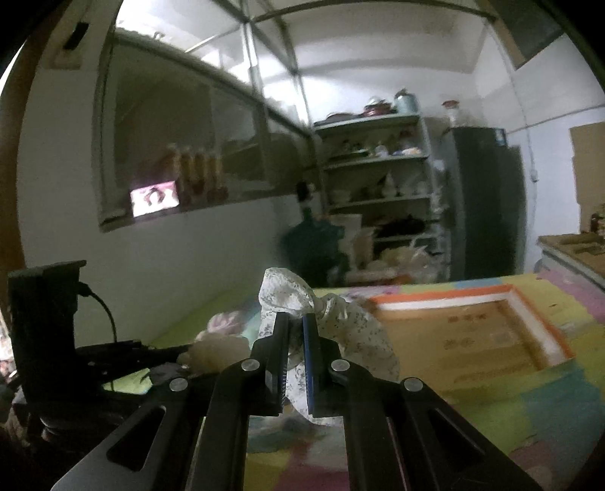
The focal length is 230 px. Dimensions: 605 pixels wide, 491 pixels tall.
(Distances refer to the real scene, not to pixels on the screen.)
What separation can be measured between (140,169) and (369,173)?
6.550 ft

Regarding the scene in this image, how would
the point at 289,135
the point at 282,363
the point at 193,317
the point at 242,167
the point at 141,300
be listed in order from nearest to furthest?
the point at 282,363, the point at 141,300, the point at 193,317, the point at 242,167, the point at 289,135

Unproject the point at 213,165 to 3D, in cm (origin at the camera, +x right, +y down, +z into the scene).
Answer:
(-27.3, -30.1, 68.0)

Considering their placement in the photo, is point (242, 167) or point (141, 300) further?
point (242, 167)

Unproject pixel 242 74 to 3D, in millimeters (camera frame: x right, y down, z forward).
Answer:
(-347, -1152, 1102)

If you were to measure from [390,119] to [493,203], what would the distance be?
1.143m

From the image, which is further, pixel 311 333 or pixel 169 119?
pixel 169 119

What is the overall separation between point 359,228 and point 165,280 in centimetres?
116.7

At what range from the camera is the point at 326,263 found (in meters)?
1.113

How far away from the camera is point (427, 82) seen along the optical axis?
5.343 feet

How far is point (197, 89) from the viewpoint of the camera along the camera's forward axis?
27.11 inches

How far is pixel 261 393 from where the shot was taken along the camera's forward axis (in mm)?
66

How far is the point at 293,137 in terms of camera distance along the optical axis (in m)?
1.840

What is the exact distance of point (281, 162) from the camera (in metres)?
1.505

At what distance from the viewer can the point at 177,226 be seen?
1.787 ft

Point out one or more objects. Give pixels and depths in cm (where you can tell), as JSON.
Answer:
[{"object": "foam mat", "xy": [529, 416]}, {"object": "open cardboard box", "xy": [473, 340], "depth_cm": 24.6}]

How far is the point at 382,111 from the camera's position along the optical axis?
1.665 m

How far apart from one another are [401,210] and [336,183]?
2.255 ft
